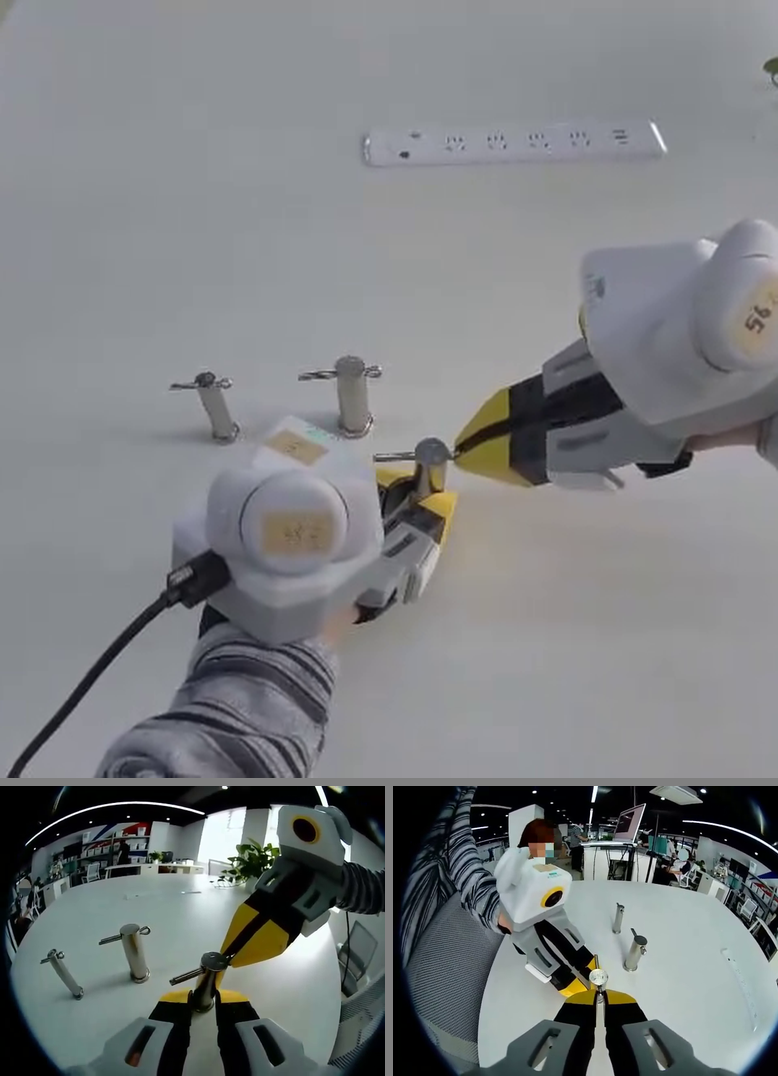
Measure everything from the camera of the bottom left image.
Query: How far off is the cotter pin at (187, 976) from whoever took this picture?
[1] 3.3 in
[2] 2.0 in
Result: [1]
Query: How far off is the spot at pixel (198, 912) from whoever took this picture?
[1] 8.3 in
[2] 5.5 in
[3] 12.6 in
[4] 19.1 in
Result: [3]
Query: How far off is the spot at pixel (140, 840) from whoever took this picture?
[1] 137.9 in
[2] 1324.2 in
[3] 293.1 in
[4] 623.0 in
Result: [1]
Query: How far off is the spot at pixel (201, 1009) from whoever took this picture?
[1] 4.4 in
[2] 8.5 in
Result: [1]
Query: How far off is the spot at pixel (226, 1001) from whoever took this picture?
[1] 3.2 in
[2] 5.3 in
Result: [1]
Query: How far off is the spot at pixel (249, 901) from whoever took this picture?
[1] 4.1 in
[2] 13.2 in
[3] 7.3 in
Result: [1]
